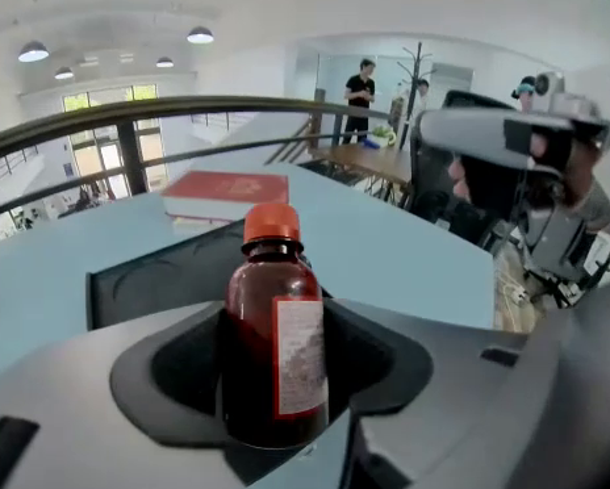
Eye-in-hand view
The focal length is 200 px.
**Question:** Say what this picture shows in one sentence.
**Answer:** A gripper's jaws are around a dark reddish-brown bottle with an orange cap, above a light blue tabletop in a bright indoor space.

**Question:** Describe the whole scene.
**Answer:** A wide-angle view looks over a light blue table, with a capped bottle between the gripper's jaws and a red, book-like object lying behind it. Beyond a dark railing is a bright, white-walled space with hanging lamps and tall windows. A person in black stands in the background near a coat rack, and there is other equipment on the right.

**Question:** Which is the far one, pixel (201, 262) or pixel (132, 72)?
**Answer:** Pixel (132, 72).

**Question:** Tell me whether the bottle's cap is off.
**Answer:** No, it's on.

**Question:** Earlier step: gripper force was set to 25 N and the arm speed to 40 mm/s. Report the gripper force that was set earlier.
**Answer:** 25 N

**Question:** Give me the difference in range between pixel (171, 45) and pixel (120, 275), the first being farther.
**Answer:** Estimated 295.9 centimeters.

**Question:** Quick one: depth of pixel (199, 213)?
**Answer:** 40.4 centimeters or so.

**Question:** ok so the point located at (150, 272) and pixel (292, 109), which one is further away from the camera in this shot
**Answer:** Farther: pixel (292, 109)

